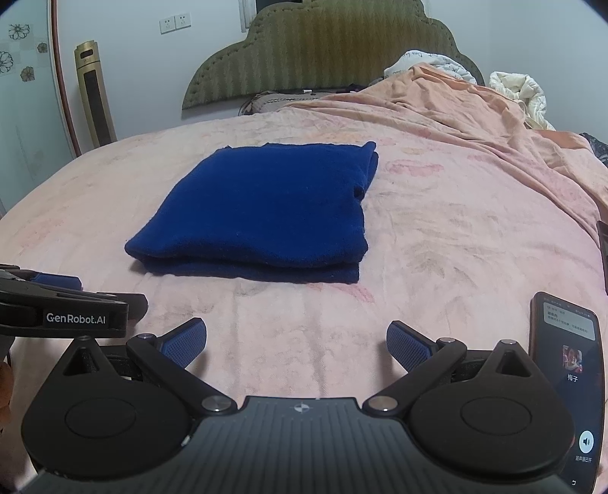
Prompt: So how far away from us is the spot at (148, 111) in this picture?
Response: Its depth is about 128.5 centimetres.

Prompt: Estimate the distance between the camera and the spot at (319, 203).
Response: The spot at (319, 203) sits about 24.3 centimetres away.

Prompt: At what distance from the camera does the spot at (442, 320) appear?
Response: Its depth is about 16.8 centimetres.

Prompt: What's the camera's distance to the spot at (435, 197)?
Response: The spot at (435, 197) sits about 29.0 centimetres away.

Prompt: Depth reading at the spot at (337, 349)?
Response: Roughly 16.1 centimetres from the viewpoint.

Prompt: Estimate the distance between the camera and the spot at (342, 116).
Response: Its depth is about 61.2 centimetres.

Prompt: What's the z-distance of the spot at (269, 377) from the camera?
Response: Maybe 14.9 centimetres.

